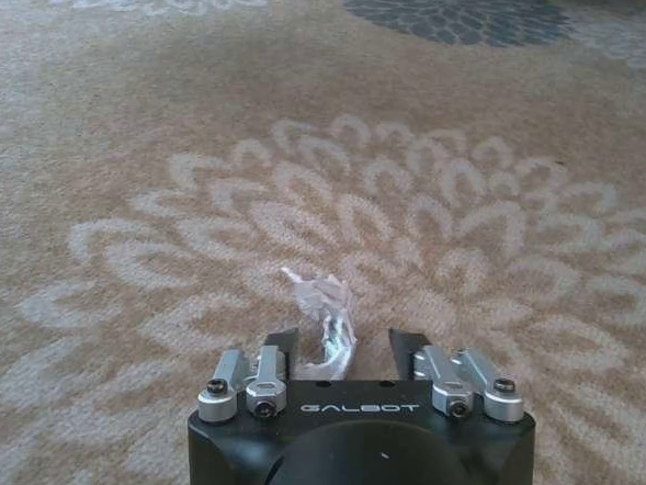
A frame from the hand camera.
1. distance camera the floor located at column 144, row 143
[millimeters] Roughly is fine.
Approximately 357 millimeters.
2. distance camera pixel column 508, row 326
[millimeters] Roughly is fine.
Approximately 246 millimeters.
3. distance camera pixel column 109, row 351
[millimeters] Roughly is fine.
Approximately 219 millimeters.
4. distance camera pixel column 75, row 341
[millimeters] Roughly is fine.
Approximately 222 millimeters.
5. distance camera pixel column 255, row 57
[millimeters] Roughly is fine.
Approximately 499 millimeters.
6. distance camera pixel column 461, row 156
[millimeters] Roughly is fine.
Approximately 374 millimeters.
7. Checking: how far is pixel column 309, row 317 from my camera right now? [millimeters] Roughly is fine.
The camera is 242 millimeters from pixel column 309, row 317.
